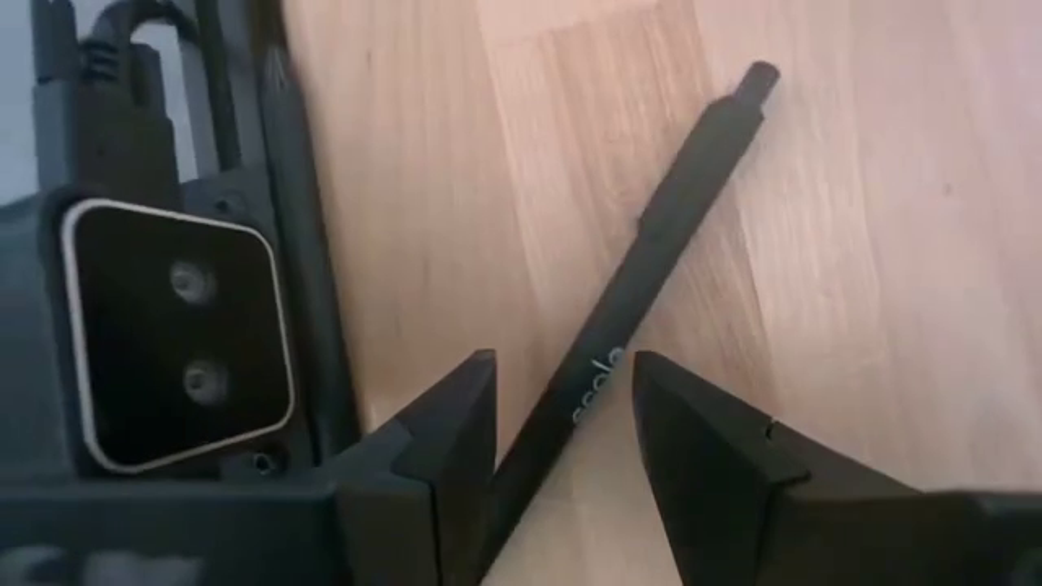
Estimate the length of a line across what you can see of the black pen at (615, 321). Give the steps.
True size ~ 1.0 cm
Endpoints: (593, 307), (634, 333)
Apparent size = sqrt((634 - 593)**2 + (333 - 307)**2) = 49 px
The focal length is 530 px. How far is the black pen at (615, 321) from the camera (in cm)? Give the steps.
Distance = focal length * true size / apparent size = 530 * 1.0 / 49 = 10.8 cm
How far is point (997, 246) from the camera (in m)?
0.103
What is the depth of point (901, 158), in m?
0.106
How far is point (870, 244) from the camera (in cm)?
10.7
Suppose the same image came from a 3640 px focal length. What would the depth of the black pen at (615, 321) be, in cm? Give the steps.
Distance = focal length * true size / apparent size = 3640 * 1.0 / 49 = 74.3 cm
